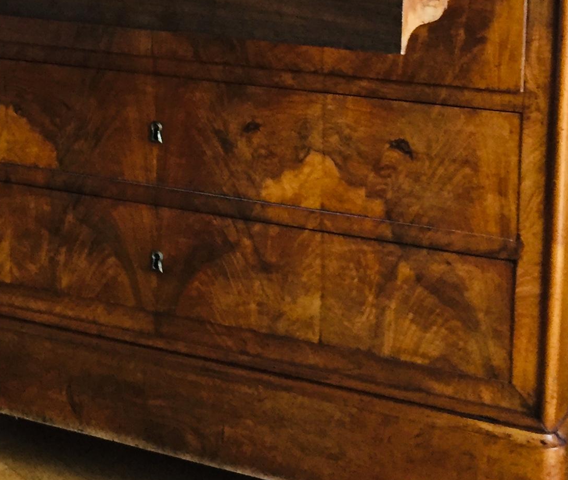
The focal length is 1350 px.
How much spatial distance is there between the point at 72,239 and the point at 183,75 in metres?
0.34

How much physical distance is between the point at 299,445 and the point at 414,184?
0.43 metres

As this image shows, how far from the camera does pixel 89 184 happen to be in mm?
2048

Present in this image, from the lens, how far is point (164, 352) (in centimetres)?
206

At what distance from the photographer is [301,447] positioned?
1975mm

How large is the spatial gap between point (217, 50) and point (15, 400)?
70 centimetres

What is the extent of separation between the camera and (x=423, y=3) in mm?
1418

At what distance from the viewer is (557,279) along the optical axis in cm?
179

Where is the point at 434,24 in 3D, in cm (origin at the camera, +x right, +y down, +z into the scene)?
(19, -28, 175)

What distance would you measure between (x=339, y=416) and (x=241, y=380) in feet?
0.52

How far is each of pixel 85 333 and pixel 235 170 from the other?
0.40 m

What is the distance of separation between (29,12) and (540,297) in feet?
2.50

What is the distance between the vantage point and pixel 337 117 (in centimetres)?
184

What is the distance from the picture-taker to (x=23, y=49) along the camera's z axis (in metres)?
2.04

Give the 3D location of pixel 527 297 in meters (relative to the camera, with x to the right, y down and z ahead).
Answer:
(0.32, 0.08, 1.81)

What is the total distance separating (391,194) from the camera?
1842 millimetres

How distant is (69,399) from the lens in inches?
84.2

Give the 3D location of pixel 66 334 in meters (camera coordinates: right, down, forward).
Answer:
(-0.35, 0.15, 2.13)

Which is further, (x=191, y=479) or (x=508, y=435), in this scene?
(x=191, y=479)
